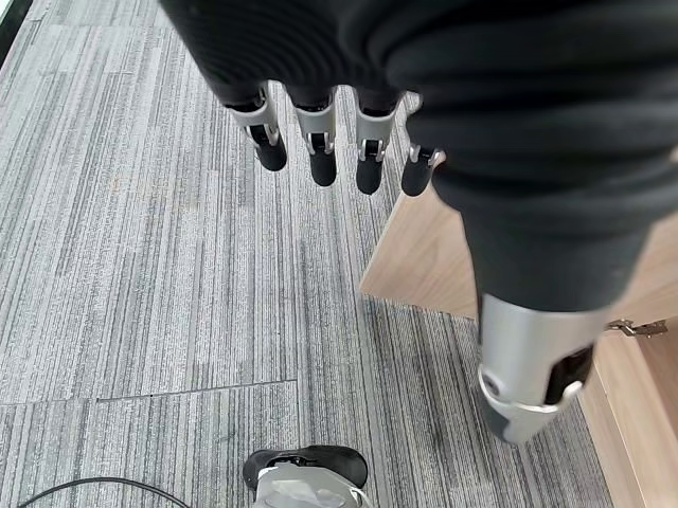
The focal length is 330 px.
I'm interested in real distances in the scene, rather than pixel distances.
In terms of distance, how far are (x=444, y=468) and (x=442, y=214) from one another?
428mm

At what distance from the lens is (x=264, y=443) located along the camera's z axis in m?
0.523

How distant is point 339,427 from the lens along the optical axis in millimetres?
544

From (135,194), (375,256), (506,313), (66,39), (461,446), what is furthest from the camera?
(66,39)

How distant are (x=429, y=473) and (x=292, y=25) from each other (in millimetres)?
615

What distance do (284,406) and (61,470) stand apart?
0.326 m

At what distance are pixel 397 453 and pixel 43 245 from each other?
0.731 metres

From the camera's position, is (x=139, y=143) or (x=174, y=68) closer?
(x=139, y=143)

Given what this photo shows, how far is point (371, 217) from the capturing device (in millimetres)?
717

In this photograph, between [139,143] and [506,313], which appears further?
[139,143]

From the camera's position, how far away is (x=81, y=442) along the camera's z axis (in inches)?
19.49

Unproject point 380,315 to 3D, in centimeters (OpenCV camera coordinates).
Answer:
(6.5, 8.3, 62.7)

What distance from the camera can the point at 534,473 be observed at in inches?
21.78

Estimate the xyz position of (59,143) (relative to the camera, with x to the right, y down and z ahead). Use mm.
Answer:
(-609, -275, 703)

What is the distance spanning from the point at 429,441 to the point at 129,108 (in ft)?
3.072

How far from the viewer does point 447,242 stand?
0.398m

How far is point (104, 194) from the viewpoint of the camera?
0.666 m

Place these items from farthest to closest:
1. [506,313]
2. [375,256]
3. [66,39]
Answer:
[66,39] > [375,256] > [506,313]

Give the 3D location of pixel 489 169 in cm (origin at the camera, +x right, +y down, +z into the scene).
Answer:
(2.6, -1.8, 5.9)

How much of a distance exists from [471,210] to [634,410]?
0.703m

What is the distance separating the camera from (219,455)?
510 mm

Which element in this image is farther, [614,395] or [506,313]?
[614,395]

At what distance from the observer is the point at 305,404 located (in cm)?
55.1
